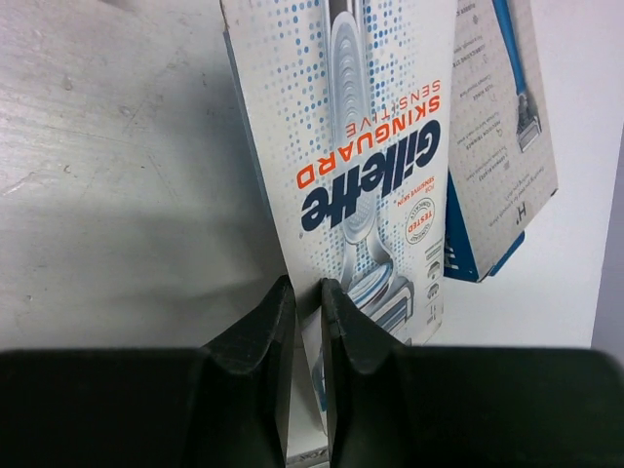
Which is at a greater distance from the camera, the spot at pixel (237,344) or the spot at pixel (76,308)? Tell me briefly.
Answer:
the spot at pixel (76,308)
Which one is less deep in the scene, the spot at pixel (61,193) or the spot at pixel (411,245)? Tell me briefly.
Answer:
The spot at pixel (61,193), I think.
Along the optical axis, what's the offset from the spot at pixel (211,82) to the spot at pixel (519,280)? Round it. Tell me briefly.
Answer:
17 centimeters, approximately.
What depth does the camera see the spot at pixel (162,212) at? Round it. Tell me briefly.
Answer:
Roughly 14 centimeters from the viewpoint.
I need the actual distance from the spot at pixel (519,280) to the spot at pixel (76,308), not the on-screen one. Round it. Tell me briefly.
Answer:
32 centimeters
